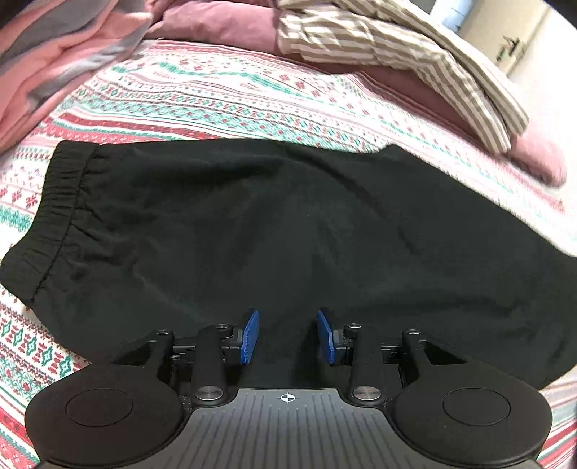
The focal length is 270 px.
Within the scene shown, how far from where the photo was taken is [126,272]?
150mm

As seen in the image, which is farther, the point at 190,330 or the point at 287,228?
the point at 287,228

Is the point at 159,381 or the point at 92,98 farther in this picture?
the point at 92,98

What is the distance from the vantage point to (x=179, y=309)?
149 millimetres

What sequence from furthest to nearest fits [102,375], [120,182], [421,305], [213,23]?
1. [213,23]
2. [421,305]
3. [120,182]
4. [102,375]

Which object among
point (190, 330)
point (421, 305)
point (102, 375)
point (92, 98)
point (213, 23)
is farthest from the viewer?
point (213, 23)

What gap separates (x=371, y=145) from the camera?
1.039 feet

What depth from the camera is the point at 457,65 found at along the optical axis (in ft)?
1.089

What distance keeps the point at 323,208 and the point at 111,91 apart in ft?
1.054

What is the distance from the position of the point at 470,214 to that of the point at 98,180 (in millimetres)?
392

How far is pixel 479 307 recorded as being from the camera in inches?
8.25

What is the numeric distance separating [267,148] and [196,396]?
0.218 metres

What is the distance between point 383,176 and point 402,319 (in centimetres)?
15.2

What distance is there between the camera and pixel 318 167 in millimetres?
242

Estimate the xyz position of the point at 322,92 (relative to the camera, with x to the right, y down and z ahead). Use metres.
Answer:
(0.054, -0.246, 0.368)

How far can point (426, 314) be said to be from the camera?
19.1 centimetres

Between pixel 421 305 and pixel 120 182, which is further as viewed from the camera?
pixel 421 305

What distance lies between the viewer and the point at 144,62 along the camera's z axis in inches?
12.65

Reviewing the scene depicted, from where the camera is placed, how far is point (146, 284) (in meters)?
0.150

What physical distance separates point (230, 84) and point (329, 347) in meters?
0.345

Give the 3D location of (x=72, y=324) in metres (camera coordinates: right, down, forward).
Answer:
(-0.134, 0.046, 0.122)

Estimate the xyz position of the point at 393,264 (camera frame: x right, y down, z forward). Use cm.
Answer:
(8.5, 1.3, 20.8)

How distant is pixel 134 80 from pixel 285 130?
0.777 feet
